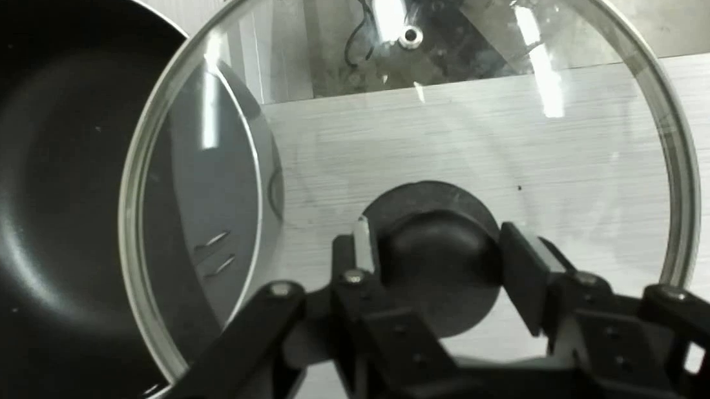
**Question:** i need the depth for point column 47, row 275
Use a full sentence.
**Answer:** The distance from the camera to point column 47, row 275 comes out to 364 millimeters.

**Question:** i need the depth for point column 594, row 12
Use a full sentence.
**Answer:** The distance from the camera to point column 594, row 12 comes out to 197 millimeters.

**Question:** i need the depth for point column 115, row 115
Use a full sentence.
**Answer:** The distance from the camera to point column 115, row 115 comes out to 359 millimeters.

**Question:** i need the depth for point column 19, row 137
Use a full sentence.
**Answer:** The distance from the camera to point column 19, row 137 comes out to 357 millimeters.

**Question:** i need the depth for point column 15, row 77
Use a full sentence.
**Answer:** The distance from the camera to point column 15, row 77 comes out to 336 millimeters.

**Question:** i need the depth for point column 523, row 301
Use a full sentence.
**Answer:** The distance from the camera to point column 523, row 301 comes out to 149 millimeters.

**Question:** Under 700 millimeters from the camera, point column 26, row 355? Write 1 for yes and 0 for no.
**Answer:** 1

